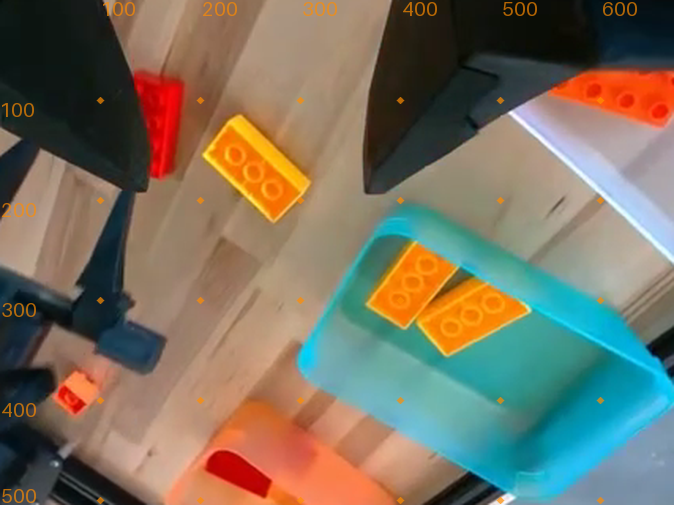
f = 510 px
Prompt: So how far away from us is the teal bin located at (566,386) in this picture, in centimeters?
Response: approx. 36.9cm

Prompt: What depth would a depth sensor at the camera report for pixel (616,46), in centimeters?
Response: approx. 3.6cm

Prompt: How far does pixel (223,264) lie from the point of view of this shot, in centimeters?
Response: approx. 39.0cm

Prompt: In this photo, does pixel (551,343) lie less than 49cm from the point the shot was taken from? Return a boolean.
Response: true

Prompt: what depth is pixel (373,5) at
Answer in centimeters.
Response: approx. 28.6cm

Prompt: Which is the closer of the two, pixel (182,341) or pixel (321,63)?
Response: pixel (321,63)

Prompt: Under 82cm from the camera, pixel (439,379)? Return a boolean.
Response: true

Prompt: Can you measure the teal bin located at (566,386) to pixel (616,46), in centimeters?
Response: approx. 37.6cm

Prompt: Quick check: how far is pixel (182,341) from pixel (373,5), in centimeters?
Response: approx. 30.6cm

